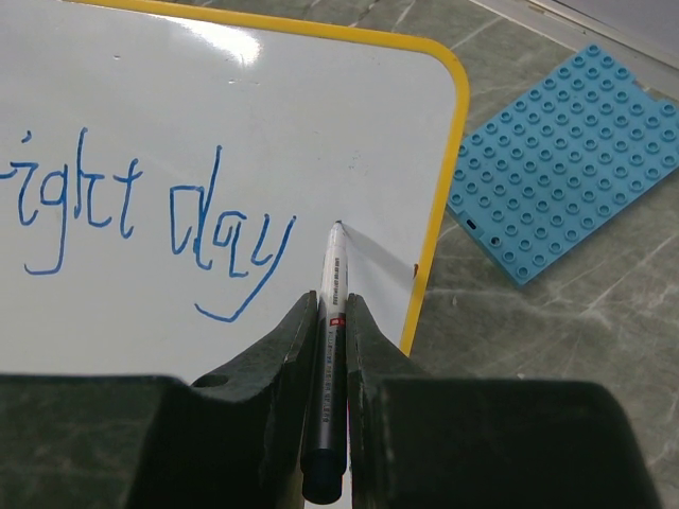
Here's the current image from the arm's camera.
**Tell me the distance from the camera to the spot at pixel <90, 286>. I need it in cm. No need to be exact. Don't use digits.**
twenty-four centimetres

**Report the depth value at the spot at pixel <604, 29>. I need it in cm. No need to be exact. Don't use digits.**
thirty-eight centimetres

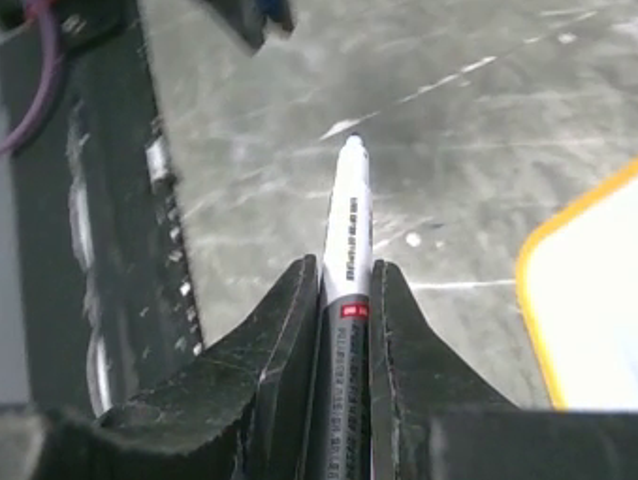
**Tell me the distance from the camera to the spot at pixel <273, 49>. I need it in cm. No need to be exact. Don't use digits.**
forty-eight centimetres

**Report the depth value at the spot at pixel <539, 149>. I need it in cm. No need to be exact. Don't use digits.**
thirty-nine centimetres

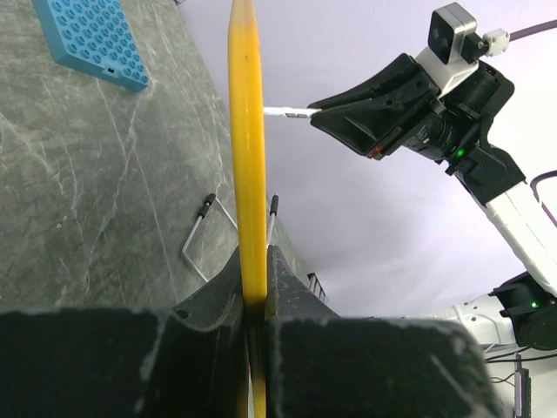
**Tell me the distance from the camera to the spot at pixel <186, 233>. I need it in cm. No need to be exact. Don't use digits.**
forty-five centimetres

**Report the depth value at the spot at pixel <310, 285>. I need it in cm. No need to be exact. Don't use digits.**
eighty-four centimetres

